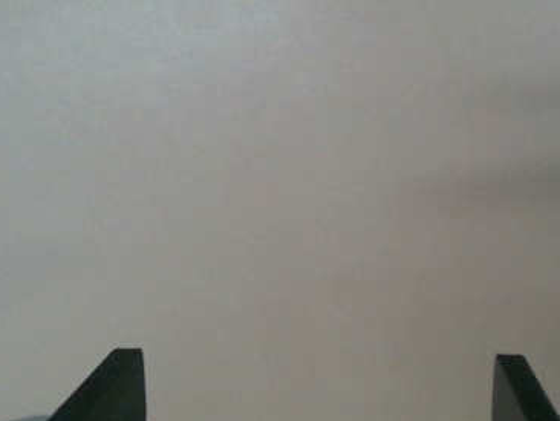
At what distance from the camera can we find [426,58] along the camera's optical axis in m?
0.56

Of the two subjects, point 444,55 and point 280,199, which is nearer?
point 444,55

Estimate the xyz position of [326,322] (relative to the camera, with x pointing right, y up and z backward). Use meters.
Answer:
(0.052, -0.120, -0.651)

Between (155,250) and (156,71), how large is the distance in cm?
18.9

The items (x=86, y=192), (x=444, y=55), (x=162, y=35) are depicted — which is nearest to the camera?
(x=444, y=55)

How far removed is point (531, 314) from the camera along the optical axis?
61.5 centimetres

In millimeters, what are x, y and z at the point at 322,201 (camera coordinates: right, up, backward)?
(45, 10, -617)

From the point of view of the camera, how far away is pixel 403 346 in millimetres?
646

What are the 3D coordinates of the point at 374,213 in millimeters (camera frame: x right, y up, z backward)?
(98, -3, -612)

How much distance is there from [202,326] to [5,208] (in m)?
0.24

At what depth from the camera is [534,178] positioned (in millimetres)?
577

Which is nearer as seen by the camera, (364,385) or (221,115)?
(221,115)

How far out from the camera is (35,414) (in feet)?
2.40

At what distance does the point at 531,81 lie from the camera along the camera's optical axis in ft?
1.81

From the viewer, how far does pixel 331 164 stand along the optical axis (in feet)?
1.99

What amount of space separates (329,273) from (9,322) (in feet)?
1.18

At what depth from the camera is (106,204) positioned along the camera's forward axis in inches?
25.71

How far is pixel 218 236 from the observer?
0.64 meters

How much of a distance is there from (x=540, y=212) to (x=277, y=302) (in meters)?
0.29

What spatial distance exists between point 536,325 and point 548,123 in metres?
0.22

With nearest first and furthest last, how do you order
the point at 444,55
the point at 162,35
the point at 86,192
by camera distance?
the point at 444,55
the point at 162,35
the point at 86,192

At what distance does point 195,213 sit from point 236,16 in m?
0.21

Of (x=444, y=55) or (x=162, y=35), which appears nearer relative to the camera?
(x=444, y=55)
